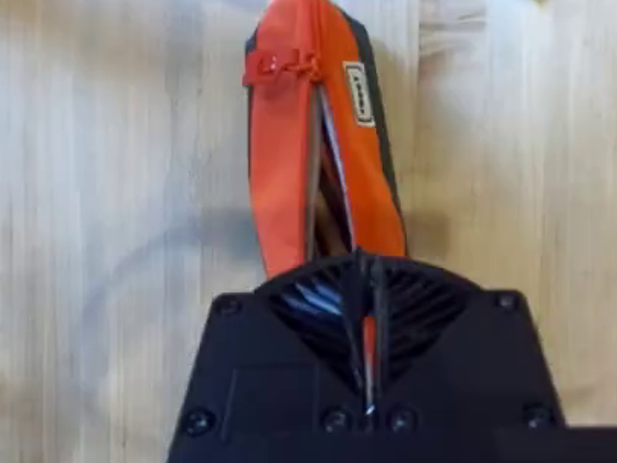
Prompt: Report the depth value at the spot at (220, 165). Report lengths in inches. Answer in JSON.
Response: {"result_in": 14.3}

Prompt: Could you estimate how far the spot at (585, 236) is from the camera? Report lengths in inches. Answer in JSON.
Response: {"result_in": 14.9}

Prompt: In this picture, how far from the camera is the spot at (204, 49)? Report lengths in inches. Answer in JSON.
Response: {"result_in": 14.2}

